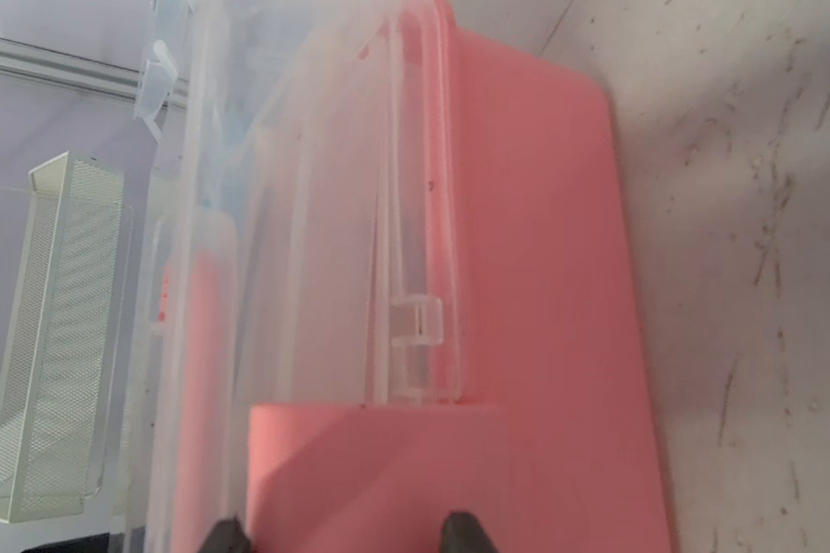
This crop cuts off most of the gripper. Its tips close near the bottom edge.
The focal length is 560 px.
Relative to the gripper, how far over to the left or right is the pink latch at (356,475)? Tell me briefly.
0.002 m to the right.

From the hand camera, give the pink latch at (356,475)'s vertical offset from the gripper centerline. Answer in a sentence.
You need 0.014 m up.

